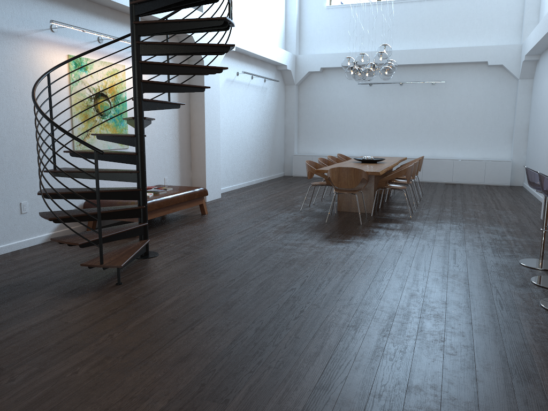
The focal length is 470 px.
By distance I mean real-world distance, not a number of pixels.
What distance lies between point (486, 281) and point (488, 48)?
8.95m

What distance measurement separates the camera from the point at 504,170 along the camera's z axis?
1154 cm

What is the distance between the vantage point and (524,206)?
28.2 feet

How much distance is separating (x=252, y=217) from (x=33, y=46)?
145 inches

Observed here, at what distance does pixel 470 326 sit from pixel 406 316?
446mm

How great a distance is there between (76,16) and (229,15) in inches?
98.2

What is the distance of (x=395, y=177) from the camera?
24.0 ft

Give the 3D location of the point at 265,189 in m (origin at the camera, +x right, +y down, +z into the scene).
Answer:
(-0.19, -0.35, 10.64)

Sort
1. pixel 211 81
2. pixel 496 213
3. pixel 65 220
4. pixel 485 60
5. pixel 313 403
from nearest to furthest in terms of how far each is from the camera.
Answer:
pixel 313 403 < pixel 65 220 < pixel 496 213 < pixel 211 81 < pixel 485 60

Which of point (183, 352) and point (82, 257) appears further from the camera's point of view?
point (82, 257)

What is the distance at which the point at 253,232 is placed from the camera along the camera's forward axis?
20.8 ft

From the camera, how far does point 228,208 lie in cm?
813

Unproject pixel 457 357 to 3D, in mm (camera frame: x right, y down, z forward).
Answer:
(1130, 936, 2918)

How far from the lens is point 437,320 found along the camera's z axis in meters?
3.48

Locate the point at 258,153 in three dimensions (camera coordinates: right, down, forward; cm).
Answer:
(-39, -129, 1182)

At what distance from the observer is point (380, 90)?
12740 millimetres

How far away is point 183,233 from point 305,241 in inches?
64.2

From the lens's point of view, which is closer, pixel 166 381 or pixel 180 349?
pixel 166 381

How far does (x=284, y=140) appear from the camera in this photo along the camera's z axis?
1359 cm

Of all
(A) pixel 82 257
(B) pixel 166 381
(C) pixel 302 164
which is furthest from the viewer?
(C) pixel 302 164

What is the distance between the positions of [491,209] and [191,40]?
5.93 metres

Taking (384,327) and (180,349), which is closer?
(180,349)

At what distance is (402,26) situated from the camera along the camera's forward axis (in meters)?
12.3
